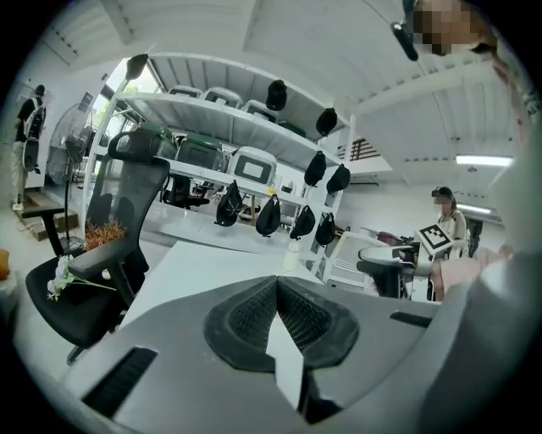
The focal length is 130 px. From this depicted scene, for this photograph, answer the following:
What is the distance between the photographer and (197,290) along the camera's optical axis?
11.84 inches

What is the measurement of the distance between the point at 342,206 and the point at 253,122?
15.864ft

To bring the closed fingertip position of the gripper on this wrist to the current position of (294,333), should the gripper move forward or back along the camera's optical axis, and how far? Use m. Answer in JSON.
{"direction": "back", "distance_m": 0.031}

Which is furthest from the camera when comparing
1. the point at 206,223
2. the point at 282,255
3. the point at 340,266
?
the point at 340,266

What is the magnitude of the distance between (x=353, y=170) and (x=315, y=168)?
3.840 m

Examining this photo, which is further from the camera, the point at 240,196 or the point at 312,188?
the point at 312,188

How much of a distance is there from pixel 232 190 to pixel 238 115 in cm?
47.6

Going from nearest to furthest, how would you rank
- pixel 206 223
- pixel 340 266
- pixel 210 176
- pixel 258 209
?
pixel 210 176 → pixel 206 223 → pixel 340 266 → pixel 258 209

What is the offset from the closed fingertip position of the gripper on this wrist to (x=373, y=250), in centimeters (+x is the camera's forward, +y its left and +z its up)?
(10.4, -19.3, -1.7)

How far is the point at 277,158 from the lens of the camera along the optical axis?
1358mm

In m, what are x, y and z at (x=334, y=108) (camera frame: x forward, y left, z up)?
(1.327, -0.836, 1.460)

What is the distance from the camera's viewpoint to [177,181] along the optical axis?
1.295 metres

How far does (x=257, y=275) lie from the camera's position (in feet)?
1.549

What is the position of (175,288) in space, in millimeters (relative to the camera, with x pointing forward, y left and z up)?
(271, 266, -200)

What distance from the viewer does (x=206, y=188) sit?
5.059 feet

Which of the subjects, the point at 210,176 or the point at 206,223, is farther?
the point at 206,223

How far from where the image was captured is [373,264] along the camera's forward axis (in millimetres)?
204

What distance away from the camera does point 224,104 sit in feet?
2.333

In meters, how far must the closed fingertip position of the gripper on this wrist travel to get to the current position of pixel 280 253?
0.774

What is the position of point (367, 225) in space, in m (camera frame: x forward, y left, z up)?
(3.621, -3.097, -0.307)

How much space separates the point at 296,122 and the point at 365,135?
162.6 cm

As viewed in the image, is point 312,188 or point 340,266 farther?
point 312,188

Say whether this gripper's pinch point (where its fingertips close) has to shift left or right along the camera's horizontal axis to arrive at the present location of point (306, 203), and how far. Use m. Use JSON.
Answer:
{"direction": "right", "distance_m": 0.231}

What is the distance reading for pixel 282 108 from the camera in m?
0.723

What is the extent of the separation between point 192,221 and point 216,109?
79.4cm

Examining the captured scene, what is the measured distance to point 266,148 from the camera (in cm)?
115.8

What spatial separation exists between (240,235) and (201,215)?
475 mm
